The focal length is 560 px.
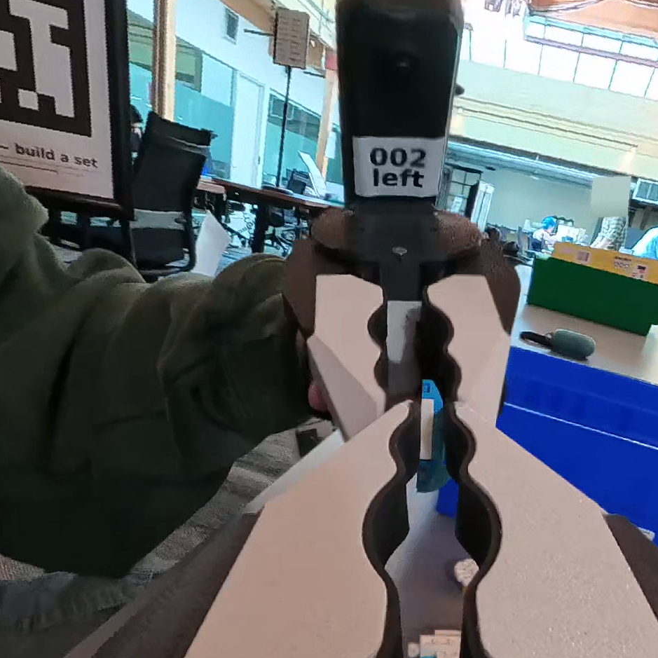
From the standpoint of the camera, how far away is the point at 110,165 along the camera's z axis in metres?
0.892

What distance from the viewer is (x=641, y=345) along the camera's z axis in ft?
3.032

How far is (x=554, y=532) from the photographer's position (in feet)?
0.267

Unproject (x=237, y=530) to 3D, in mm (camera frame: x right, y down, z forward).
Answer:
(-15, 34, 92)

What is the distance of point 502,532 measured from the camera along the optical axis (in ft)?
0.271

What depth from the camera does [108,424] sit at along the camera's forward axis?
33.5cm

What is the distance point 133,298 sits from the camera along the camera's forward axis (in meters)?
0.354

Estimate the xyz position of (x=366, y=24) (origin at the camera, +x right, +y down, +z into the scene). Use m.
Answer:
(0.016, -0.099, 0.223)

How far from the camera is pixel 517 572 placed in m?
0.074

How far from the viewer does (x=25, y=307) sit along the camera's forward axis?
1.175 ft

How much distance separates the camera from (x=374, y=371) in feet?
0.589
